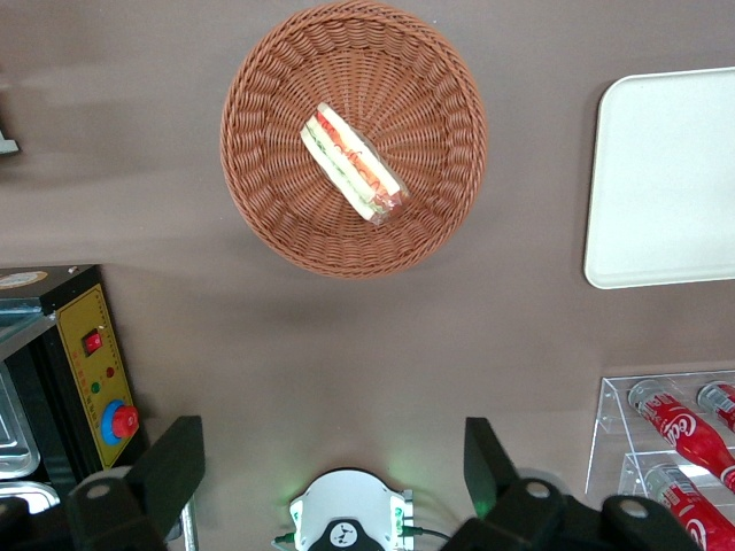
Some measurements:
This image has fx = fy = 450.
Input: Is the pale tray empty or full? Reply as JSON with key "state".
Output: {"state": "empty"}
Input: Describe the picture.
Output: A robot's gripper hangs over a grey surface with a wrapped sandwich in a wicker basket, a pale tray, red-labelled bottles in a clear container, and a black machine with a yellow control panel.
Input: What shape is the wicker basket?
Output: Round, like a bowl
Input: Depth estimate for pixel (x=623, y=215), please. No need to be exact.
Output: 58 centimetres.
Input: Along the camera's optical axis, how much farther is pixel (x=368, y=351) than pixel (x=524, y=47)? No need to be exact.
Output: Around 14 centimetres, I think.
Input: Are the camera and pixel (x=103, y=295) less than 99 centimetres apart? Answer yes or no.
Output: yes
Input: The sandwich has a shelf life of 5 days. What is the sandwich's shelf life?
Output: 5 days
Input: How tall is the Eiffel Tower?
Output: The Eiffel Tower is about 330 metres tall.
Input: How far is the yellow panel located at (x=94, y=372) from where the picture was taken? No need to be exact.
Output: Around 56 centimetres.
